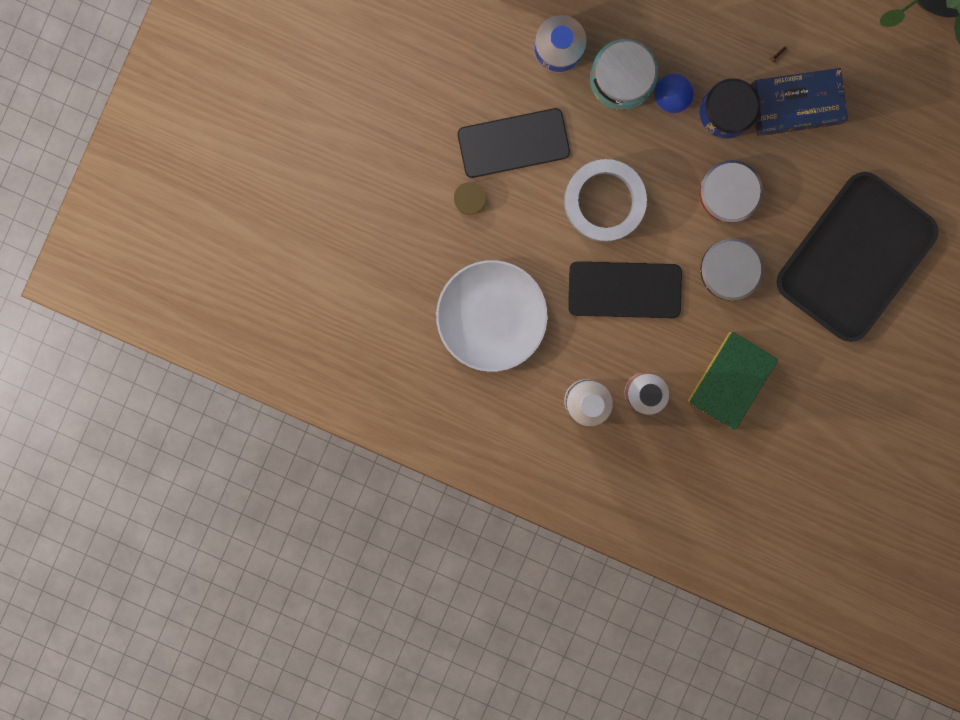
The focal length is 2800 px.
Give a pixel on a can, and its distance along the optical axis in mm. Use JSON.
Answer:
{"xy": [731, 191], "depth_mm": 3823}

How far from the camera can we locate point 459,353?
3.84m

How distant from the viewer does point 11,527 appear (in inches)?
182.31

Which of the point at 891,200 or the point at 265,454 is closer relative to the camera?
the point at 891,200

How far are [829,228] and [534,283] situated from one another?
41.5cm

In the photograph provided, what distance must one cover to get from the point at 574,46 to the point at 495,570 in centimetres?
118.7

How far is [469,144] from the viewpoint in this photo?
12.629 ft

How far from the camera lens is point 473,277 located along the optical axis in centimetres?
384.6

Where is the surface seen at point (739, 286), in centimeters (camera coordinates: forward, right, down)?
(382.5, 35.5, -10.0)

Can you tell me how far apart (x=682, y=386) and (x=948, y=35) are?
607 millimetres

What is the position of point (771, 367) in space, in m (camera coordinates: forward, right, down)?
(3.822, 0.398, 0.010)

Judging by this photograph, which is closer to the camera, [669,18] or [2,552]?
[669,18]

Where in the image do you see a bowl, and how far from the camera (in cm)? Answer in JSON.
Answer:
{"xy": [491, 315], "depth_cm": 385.6}

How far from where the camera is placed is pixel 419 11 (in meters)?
3.85

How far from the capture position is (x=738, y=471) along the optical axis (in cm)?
386.3

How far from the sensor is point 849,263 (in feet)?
12.65

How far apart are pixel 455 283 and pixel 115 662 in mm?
1151

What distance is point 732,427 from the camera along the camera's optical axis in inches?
150.51
